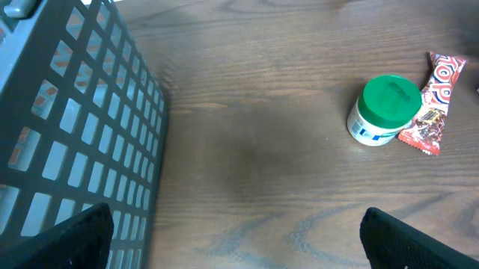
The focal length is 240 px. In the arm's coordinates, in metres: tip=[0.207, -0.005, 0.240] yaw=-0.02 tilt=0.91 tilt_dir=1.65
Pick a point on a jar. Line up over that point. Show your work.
Jar: at (386, 107)
Where the gripper would land: (265, 242)
Gap right in the image ≈ 0.151 m
Gap up in the image ≈ 0.143 m
Image right, in the arm's axes = (cos(yaw), sin(yaw)) = (cos(-0.02), sin(-0.02)) = (1.000, -0.020)
Image up, in the arm's axes = (-sin(yaw), cos(yaw)) = (0.020, 1.000)
Move = gap right × image right + gap up × image up = 0.151 × (1.000, -0.020) + 0.143 × (0.020, 1.000) = (0.154, 0.140) m
Goal = tip + move = (0.207, -0.005) + (0.154, 0.140) = (0.361, 0.135) m
Distance to move = √(0.154² + 0.140²) = 0.208 m
Already lined up (within 0.02 m)? 0.208 ≥ 0.02, so no
